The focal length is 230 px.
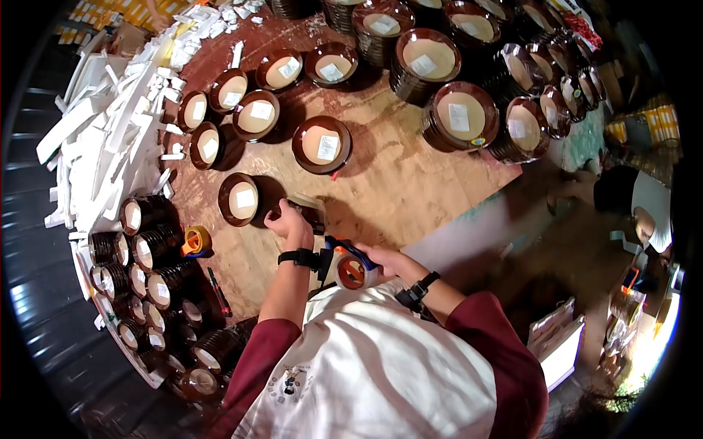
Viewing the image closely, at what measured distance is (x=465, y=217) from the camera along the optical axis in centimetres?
145.1

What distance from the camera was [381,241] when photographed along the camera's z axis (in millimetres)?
703

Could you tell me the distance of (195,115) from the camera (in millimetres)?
650

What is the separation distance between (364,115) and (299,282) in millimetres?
540

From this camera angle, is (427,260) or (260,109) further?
(427,260)

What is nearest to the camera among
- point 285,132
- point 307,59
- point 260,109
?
point 307,59

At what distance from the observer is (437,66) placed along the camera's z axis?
1.471 ft

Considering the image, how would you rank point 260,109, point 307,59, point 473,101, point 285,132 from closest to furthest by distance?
1. point 473,101
2. point 307,59
3. point 260,109
4. point 285,132

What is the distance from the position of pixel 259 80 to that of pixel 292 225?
52.0 cm

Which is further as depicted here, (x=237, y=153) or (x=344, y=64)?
(x=237, y=153)

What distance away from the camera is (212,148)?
0.674 meters

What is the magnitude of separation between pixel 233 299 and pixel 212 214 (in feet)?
1.158

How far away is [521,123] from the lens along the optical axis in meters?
0.452

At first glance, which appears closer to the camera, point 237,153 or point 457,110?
point 457,110

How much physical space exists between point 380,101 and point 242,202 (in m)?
0.550

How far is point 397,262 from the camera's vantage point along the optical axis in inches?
20.09

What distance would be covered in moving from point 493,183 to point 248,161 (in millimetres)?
858

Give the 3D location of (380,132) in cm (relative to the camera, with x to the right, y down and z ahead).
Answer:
(11.1, -26.1, 66.7)

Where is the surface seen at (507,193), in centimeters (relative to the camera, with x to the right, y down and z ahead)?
(131.7, -17.8, 146.9)

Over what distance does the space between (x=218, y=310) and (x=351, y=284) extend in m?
0.644

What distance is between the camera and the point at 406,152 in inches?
26.26

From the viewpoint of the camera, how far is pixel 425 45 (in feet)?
1.425

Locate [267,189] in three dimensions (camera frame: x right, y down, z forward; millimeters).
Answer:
(-260, -88, 723)
